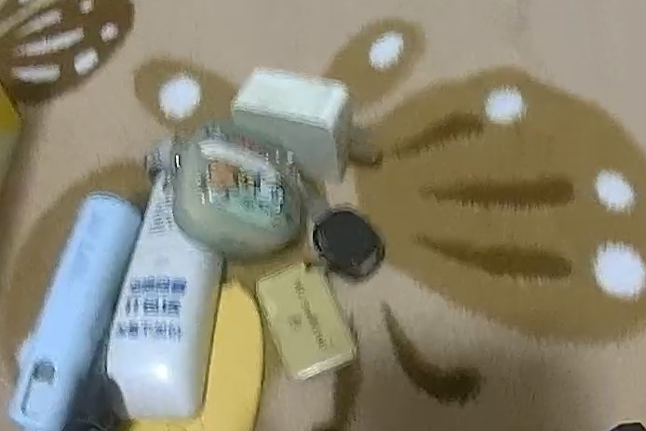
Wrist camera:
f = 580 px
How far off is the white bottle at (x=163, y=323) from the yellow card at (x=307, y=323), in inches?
approx. 2.3 inches

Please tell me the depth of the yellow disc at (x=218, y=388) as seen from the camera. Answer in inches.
approx. 8.7 inches

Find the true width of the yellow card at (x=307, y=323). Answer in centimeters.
approx. 3.3 centimeters

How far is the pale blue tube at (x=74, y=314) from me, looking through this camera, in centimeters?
approx. 21.7 centimeters

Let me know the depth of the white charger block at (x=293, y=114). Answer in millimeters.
approx. 242 millimeters

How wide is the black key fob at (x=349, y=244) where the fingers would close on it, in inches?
approx. 1.1 inches

